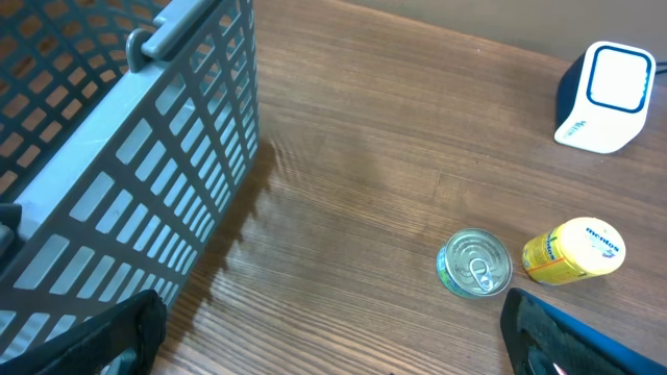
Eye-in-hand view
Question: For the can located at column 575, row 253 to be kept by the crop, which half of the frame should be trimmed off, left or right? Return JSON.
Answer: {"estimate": "left"}

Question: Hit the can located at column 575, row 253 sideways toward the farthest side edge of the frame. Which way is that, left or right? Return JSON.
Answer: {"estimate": "left"}

